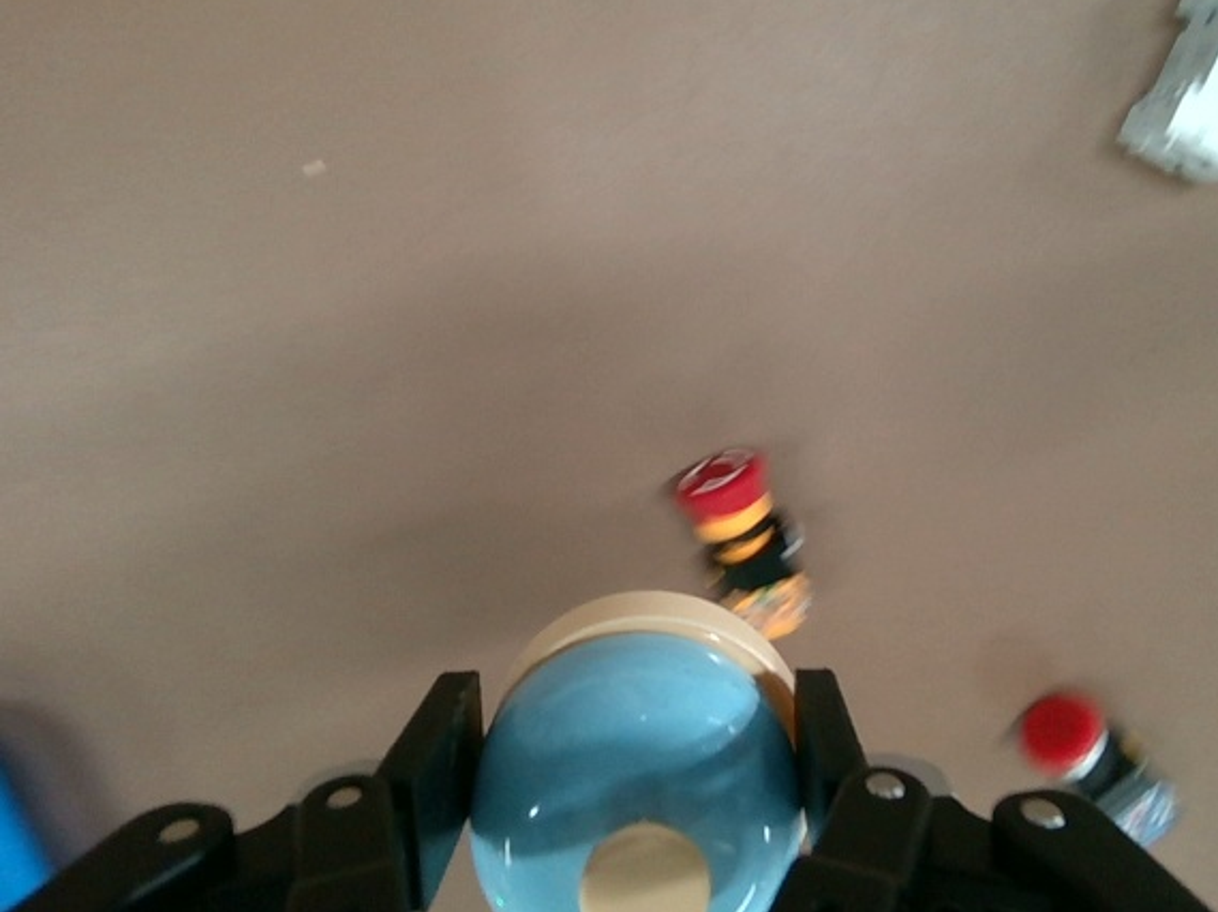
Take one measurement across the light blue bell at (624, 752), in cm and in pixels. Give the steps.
Real size ≈ 5.3 cm
Edge pixels: (482, 752), (795, 752)
Size in the image = 795 - 482 = 313 px
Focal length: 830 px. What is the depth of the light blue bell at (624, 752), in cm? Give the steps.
Distance = focal length * real size / size in the image = 830 * 5.3 / 313 = 14.1 cm
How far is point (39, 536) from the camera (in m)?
0.352
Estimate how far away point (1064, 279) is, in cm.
35.4
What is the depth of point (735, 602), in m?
0.353
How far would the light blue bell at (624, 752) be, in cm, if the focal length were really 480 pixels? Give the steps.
Distance = focal length * real size / size in the image = 480 * 5.3 / 313 = 8.1 cm
